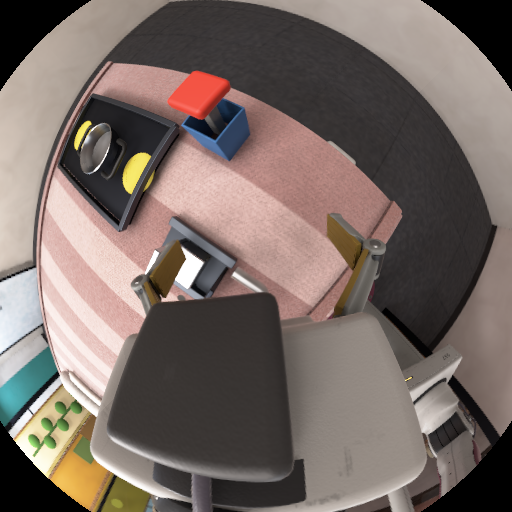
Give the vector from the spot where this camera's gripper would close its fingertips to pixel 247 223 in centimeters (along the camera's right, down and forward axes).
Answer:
(-1.0, -3.5, 12.4)

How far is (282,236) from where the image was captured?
0.298 metres

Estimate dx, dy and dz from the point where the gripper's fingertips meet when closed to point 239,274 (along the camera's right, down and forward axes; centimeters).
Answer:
(-1.6, 4.1, 4.8)

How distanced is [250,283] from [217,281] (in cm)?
5.3

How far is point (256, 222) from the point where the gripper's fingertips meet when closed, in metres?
0.128

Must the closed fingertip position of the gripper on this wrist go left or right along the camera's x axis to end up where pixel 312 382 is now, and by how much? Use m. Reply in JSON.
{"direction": "right", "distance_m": 0.017}

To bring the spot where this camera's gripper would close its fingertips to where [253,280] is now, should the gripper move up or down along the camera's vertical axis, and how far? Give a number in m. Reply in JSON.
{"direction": "down", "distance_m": 0.048}

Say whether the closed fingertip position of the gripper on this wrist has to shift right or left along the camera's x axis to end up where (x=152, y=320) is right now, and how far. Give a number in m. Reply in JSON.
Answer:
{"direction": "left", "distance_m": 0.019}

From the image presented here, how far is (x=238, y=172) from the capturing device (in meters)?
0.277

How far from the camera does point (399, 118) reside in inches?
30.98

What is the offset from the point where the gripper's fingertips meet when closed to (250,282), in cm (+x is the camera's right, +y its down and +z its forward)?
(-0.3, 5.0, 4.9)

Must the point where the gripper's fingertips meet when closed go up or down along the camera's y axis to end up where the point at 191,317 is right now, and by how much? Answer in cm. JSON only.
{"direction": "down", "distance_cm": 3.1}

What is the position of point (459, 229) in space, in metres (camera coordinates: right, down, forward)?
(1.899, -0.247, 0.931)

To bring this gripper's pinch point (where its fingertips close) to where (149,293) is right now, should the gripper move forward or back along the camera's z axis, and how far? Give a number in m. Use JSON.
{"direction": "back", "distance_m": 0.066}

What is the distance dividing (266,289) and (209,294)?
71 mm

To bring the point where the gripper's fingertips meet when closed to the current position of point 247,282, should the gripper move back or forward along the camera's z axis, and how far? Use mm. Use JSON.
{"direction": "forward", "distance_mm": 49}

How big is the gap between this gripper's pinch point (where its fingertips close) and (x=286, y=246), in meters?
0.140

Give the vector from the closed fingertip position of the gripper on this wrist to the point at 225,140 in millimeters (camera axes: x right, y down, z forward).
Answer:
(-35, -130, 30)

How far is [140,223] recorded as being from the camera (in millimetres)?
304
